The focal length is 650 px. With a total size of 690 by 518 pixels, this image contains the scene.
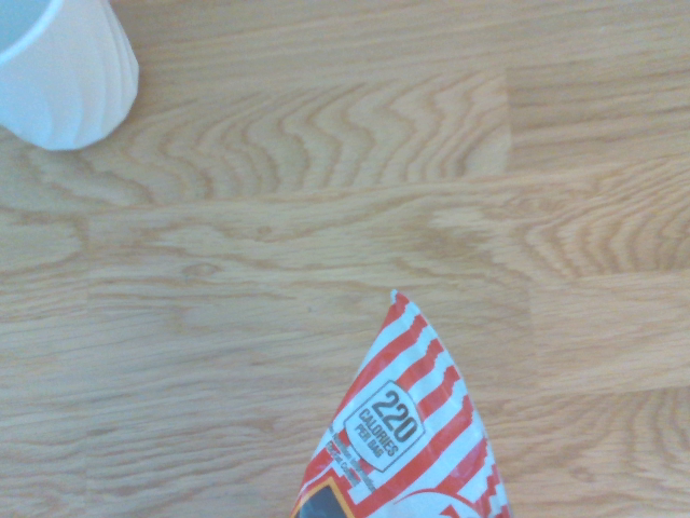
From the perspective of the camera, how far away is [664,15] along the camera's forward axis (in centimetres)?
30.4

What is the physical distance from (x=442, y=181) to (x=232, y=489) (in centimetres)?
16.1

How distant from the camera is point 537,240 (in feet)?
0.945

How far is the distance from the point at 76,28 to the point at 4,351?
0.145 meters

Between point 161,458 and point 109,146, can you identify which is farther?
point 109,146

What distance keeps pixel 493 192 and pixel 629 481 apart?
13.2 cm

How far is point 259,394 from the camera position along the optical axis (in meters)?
0.283

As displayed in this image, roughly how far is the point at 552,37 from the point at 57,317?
0.849 ft

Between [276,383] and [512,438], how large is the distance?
10.2 cm

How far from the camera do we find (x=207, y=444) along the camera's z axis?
0.280m

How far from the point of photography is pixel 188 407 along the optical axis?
11.18 inches

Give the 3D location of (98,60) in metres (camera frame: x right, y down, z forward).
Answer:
(-0.100, -0.078, 0.267)

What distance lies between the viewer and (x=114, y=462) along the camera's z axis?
11.06 inches

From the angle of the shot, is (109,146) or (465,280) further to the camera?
(109,146)

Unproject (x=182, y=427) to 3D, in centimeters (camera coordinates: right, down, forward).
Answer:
(-7.0, 7.5, 28.2)

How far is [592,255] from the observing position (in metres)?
0.285

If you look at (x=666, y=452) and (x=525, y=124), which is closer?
(x=666, y=452)

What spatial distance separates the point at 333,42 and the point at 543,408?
0.190 metres

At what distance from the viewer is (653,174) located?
29.0cm

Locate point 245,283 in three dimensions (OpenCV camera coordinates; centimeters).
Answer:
(-4.5, 1.3, 29.3)

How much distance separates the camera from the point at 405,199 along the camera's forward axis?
29.5cm
